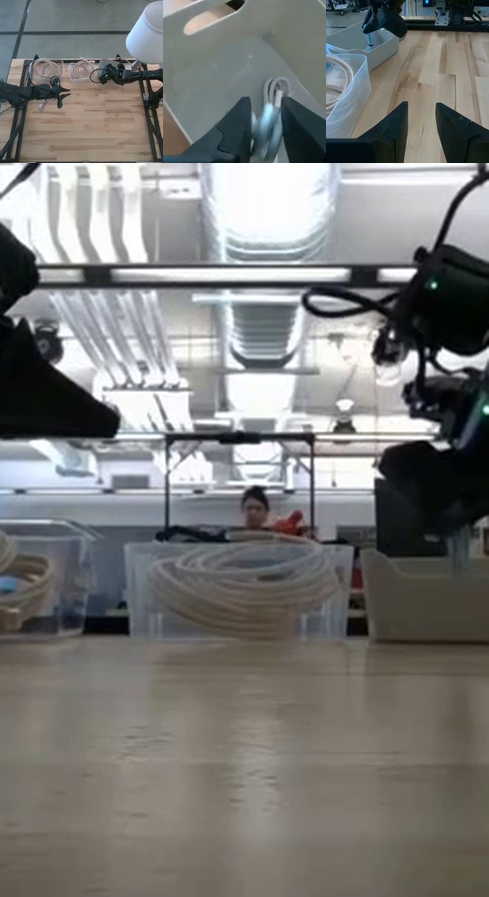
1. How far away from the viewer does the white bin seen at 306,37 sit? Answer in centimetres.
approximately 20.4 cm
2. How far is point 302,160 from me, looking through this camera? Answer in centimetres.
approximately 8.0 cm
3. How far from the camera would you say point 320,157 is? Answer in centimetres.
approximately 6.5 cm
